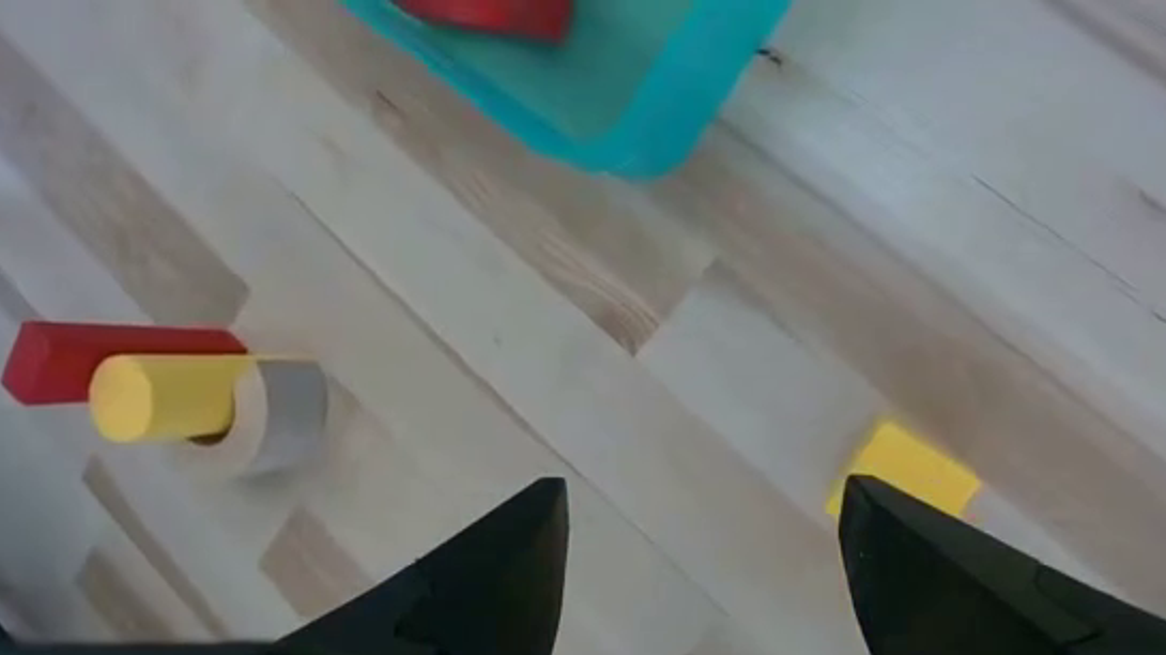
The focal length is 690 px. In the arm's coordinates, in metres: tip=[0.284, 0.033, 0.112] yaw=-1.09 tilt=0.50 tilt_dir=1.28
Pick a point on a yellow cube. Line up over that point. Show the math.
Yellow cube: pixel (897, 459)
Going straight down, the gripper lands at: (816, 442)
Offset right in the image ≈ 0.024 m
Offset up in the image ≈ -0.004 m
Image right, in the arm's axes = (cos(yaw), sin(yaw)) = (cos(-1.09), sin(-1.09)) = (0.462, -0.887)
Image up, in the arm's axes = (-sin(yaw), cos(yaw)) = (0.887, 0.462)
Move = offset right * image right + offset up * image up = 0.024 * (0.462, -0.887) + (-0.004) * (0.887, 0.462) = (0.008, -0.023) m
Goal = tip + move = (0.284, 0.033) + (0.008, -0.023) = (0.292, 0.010) m
Distance to move = sqrt(0.008^2 + (-0.023)^2) = 0.024 m
Already lined up (within 0.02 m)? 0.024 >= 0.02, so no
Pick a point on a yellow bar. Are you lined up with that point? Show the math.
Yellow bar: pixel (159, 394)
Going straight down, the gripper lands at: (816, 442)
Offset right in the image ≈ -0.204 m
Offset up in the image ≈ 0.014 m
Image right, in the arm's axes = (cos(yaw), sin(yaw)) = (cos(-1.09), sin(-1.09)) = (0.462, -0.887)
Image up, in the arm's axes = (-sin(yaw), cos(yaw)) = (0.887, 0.462)
Move = offset right * image right + offset up * image up = -0.204 * (0.462, -0.887) + 0.014 * (0.887, 0.462) = (-0.082, 0.187) m
Goal = tip + move = (0.284, 0.033) + (-0.082, 0.187) = (0.202, 0.220) m
Distance to move = sqrt((-0.082)^2 + 0.187^2) = 0.204 m
Lined up (within 0.02 m)? 0.204 >= 0.02, so no
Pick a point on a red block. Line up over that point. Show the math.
Red block: pixel (60, 352)
Going straight down, the gripper lands at: (816, 442)
Offset right in the image ≈ -0.228 m
Offset up in the image ≈ 0.028 m
Image right, in the arm's axes = (cos(yaw), sin(yaw)) = (cos(-1.09), sin(-1.09)) = (0.462, -0.887)
Image up, in the arm's axes = (-sin(yaw), cos(yaw)) = (0.887, 0.462)
Move = offset right * image right + offset up * image up = -0.228 * (0.462, -0.887) + 0.028 * (0.887, 0.462) = (-0.081, 0.215) m
Goal = tip + move = (0.284, 0.033) + (-0.081, 0.215) = (0.203, 0.248) m
Distance to move = sqrt((-0.081)^2 + 0.215^2) = 0.230 m
Already lined up (within 0.02 m)? 0.230 >= 0.02, so no
